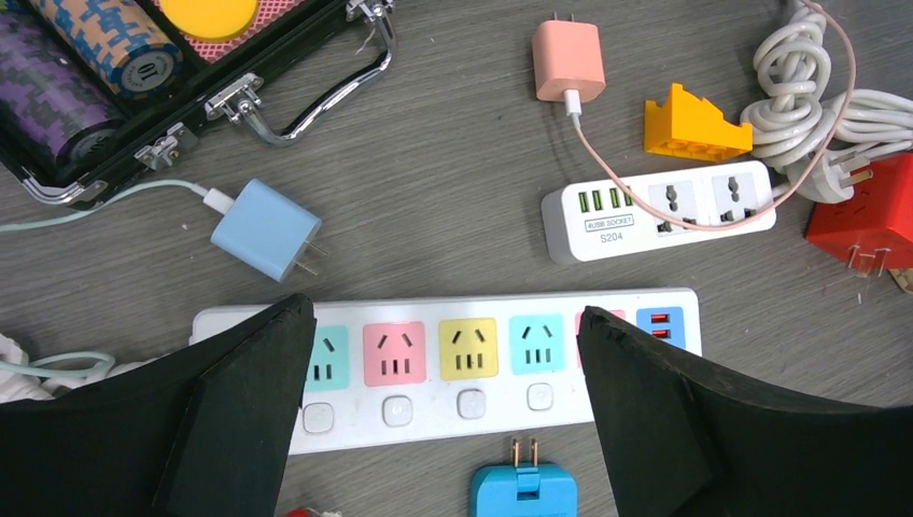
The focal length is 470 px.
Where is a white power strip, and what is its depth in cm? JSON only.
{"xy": [435, 366], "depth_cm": 26.0}
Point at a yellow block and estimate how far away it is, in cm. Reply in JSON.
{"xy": [689, 131], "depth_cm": 30.6}
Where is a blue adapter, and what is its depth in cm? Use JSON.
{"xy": [521, 489], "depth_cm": 28.1}
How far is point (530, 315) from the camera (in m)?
0.27
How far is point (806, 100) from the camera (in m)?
0.32
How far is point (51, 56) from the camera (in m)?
0.22
